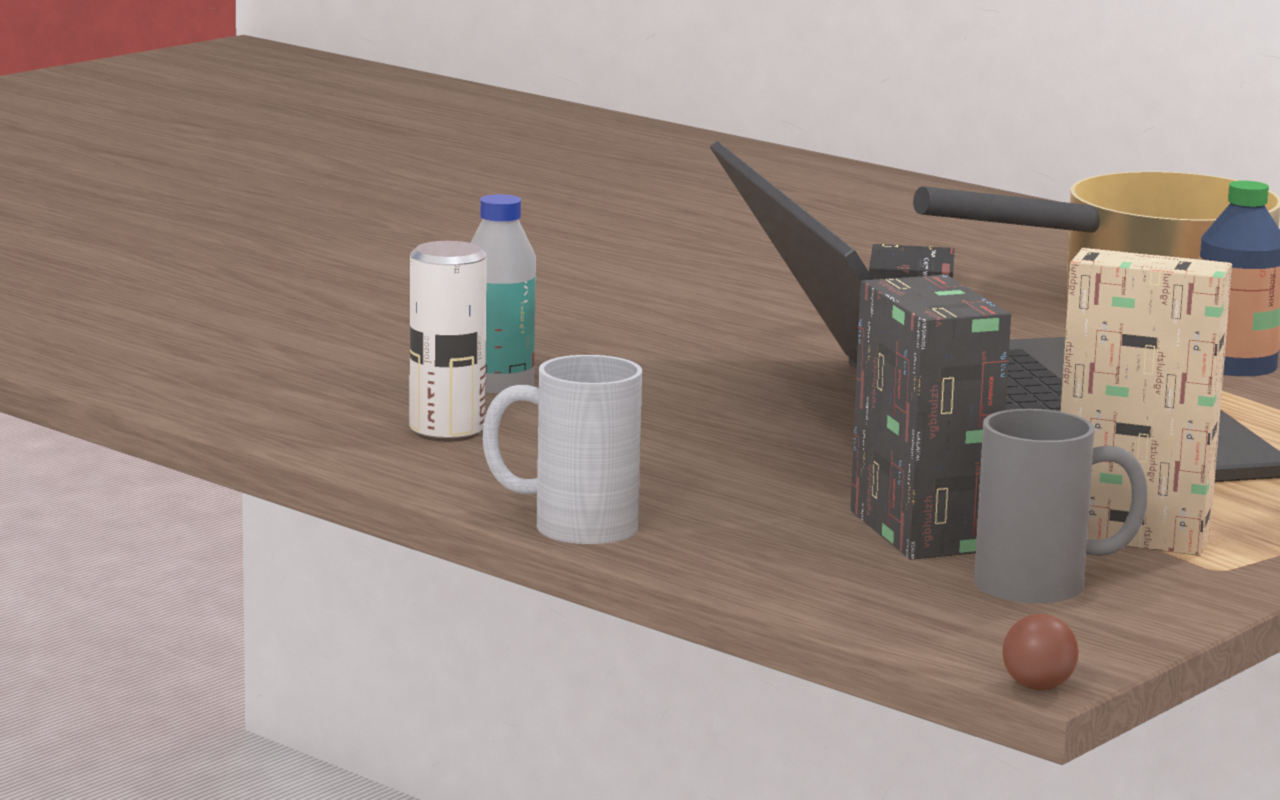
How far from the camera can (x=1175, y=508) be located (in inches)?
81.92

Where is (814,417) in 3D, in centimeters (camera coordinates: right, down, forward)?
(12.7, 1.3, 235.2)

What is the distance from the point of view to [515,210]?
2.366 meters

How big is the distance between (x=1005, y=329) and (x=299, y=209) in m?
1.033

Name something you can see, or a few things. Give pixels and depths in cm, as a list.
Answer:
- bottle (1251, 278): 245.5 cm
- mug (1043, 504): 197.7 cm

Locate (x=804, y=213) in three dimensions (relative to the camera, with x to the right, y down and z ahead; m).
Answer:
(0.112, -0.127, 2.204)

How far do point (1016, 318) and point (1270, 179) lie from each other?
14.62 inches

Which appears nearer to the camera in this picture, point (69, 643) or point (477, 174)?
point (477, 174)

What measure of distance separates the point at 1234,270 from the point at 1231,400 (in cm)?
10.6

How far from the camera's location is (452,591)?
3.667 m

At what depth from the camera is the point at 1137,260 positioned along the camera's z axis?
2.064 m

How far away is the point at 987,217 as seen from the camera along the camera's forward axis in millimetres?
2537

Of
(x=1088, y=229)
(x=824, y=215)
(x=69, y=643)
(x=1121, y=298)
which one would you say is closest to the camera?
(x=1121, y=298)

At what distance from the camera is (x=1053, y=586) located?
1995 mm

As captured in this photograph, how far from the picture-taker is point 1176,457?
2.071m

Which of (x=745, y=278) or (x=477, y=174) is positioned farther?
(x=477, y=174)

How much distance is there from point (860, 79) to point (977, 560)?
1190 millimetres

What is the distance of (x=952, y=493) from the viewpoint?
81.15 inches
